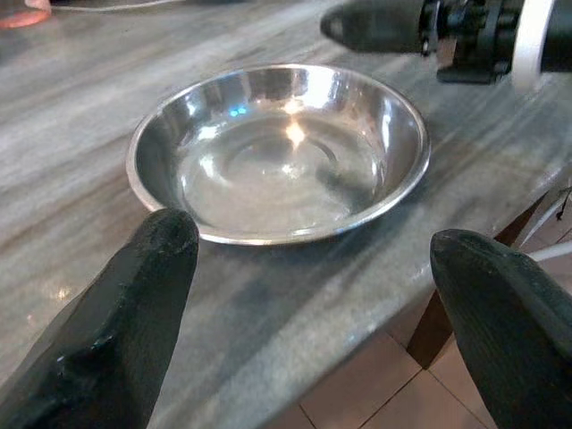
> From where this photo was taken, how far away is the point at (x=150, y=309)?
Its depth is about 2.7in.
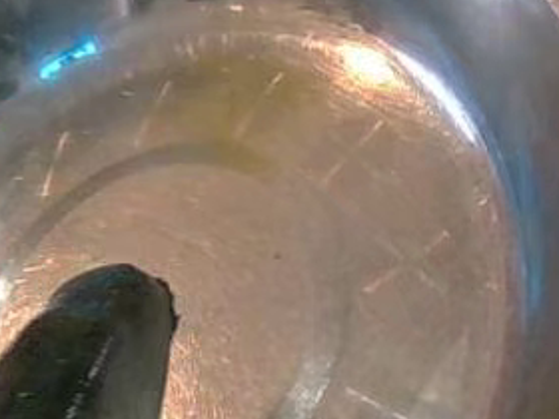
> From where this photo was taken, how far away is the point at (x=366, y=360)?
Its depth is about 4.9in.
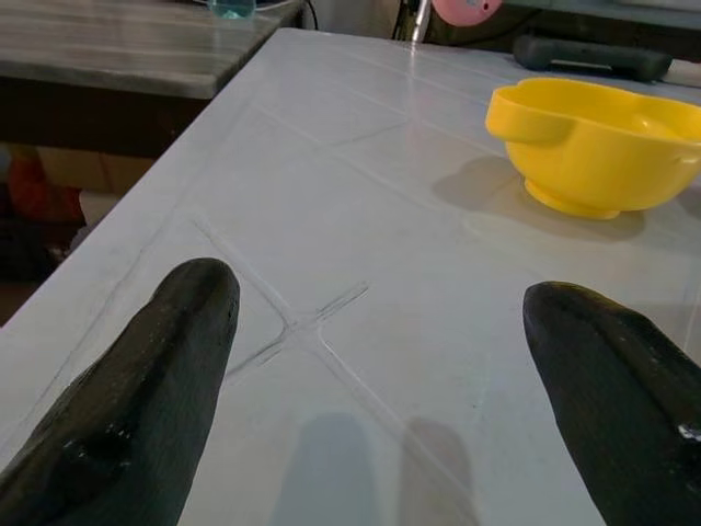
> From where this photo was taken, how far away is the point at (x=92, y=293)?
Its depth is about 6.4in.
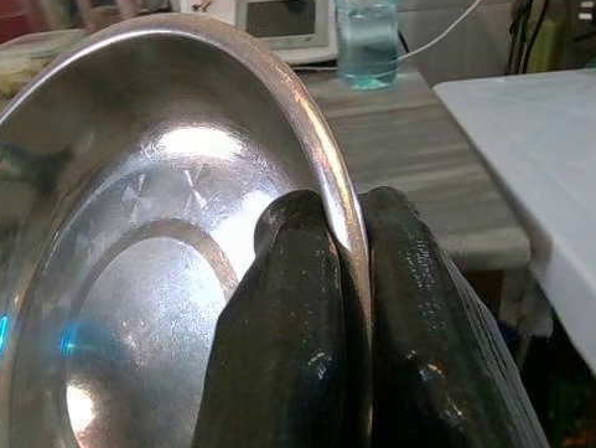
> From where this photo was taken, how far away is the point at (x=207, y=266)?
Its depth is about 5.6in.
